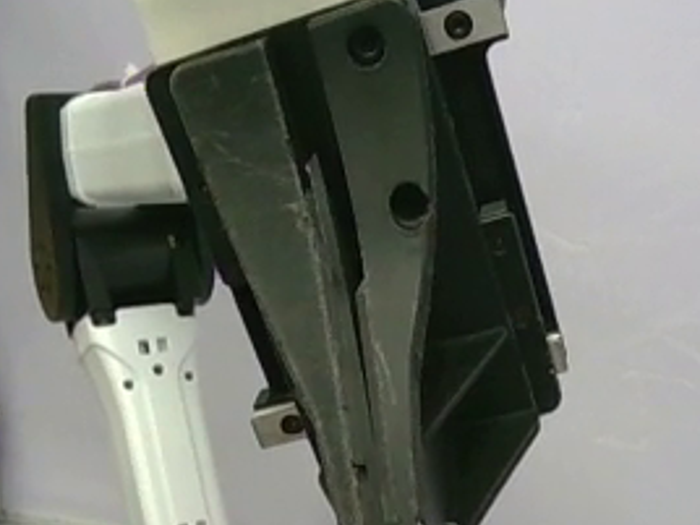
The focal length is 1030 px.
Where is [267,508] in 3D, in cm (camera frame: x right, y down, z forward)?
(-7.1, 21.2, 87.0)

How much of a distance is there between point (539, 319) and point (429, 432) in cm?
4.8

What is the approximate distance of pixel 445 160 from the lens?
0.708 ft

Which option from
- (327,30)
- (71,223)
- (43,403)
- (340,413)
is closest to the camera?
(340,413)

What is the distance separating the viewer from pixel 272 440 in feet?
0.846

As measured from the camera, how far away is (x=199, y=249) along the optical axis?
1.934 feet

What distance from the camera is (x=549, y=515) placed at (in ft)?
2.796

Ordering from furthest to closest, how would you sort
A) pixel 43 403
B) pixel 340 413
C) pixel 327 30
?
pixel 43 403 > pixel 327 30 > pixel 340 413

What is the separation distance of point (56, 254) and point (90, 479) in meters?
0.370

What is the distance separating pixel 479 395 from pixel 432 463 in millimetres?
39

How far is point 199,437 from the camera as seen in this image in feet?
1.900

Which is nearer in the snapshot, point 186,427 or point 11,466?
point 186,427

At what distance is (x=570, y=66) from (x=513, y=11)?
0.183 ft

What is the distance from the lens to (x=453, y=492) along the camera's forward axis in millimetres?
205

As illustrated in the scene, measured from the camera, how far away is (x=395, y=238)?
19.8 cm

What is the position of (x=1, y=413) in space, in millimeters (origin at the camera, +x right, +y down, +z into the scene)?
(-287, 126, 855)

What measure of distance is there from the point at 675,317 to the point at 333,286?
646 millimetres

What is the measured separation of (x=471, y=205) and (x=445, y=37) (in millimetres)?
36

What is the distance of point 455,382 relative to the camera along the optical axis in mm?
214

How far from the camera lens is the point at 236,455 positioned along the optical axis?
33.77 inches

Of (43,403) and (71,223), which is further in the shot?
(43,403)

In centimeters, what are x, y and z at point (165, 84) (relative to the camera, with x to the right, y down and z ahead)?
(-3.7, -3.5, 21.8)

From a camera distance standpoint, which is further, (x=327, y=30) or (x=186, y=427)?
(x=186, y=427)
